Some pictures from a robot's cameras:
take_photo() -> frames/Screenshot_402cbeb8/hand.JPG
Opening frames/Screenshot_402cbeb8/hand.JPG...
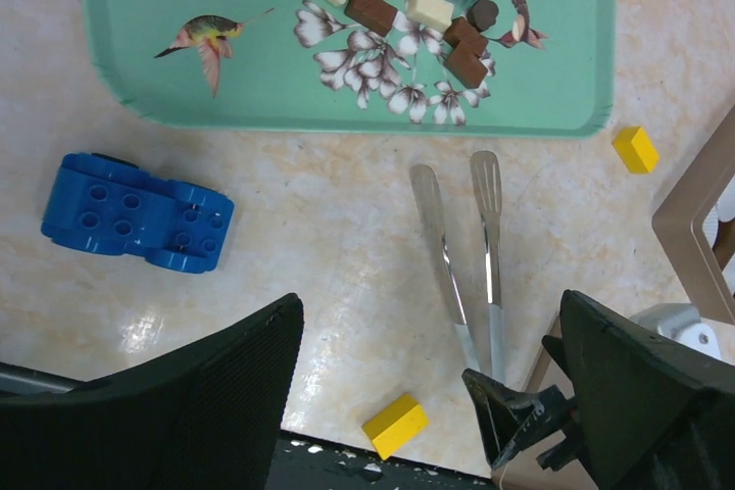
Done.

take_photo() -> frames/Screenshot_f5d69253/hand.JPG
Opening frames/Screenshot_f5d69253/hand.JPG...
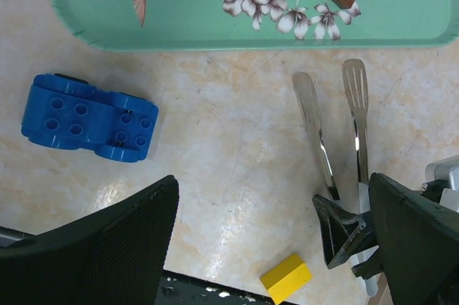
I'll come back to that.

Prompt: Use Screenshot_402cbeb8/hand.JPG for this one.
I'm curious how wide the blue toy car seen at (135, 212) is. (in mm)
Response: 51

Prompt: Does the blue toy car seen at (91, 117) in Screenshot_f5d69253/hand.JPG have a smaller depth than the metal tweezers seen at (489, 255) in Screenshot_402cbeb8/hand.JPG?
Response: yes

